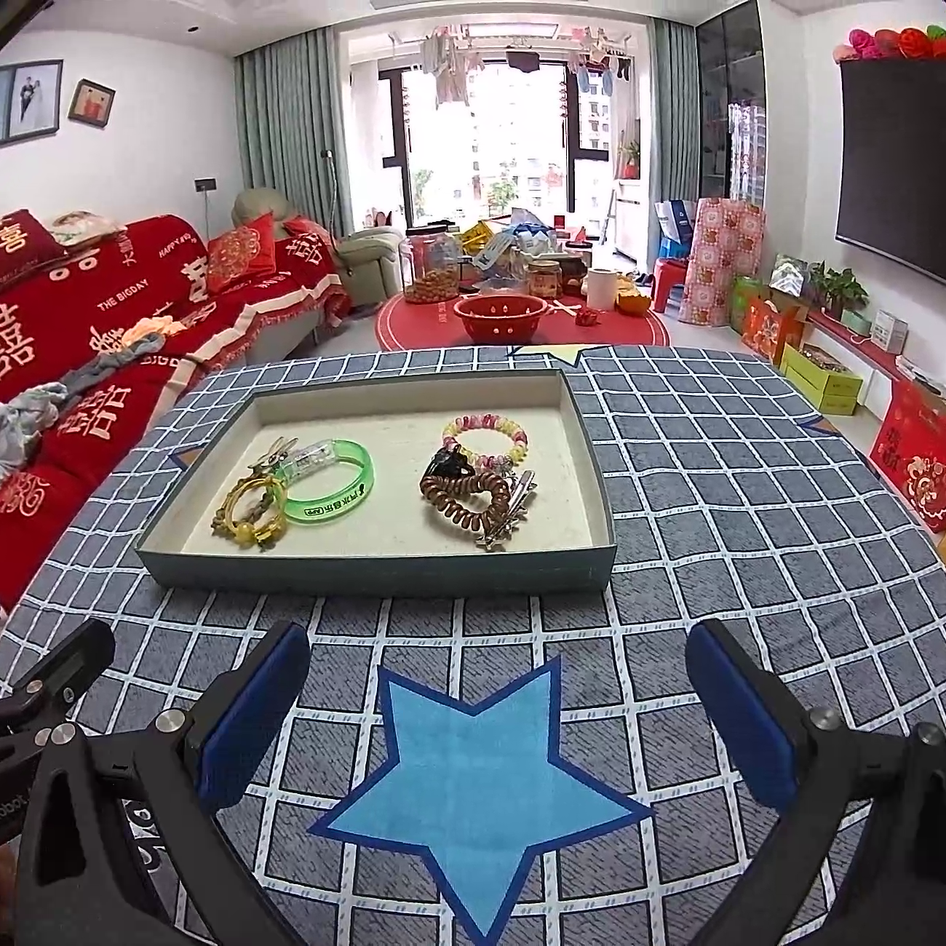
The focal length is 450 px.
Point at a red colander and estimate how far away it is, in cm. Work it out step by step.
Position in the image: (517, 323)
Edge pixels: (460, 318), (540, 318)
Size in pixels = 540 − 460 = 80 px
Physical size ≈ 14.4 cm
Depth = focal length × physical size / size in pixels = 450 × 14.4 / 80 = 81.0 cm
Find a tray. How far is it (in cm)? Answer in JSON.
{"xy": [380, 559], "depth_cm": 20.9}
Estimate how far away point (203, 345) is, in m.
1.09
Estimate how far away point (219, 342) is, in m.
1.16
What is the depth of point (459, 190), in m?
3.78
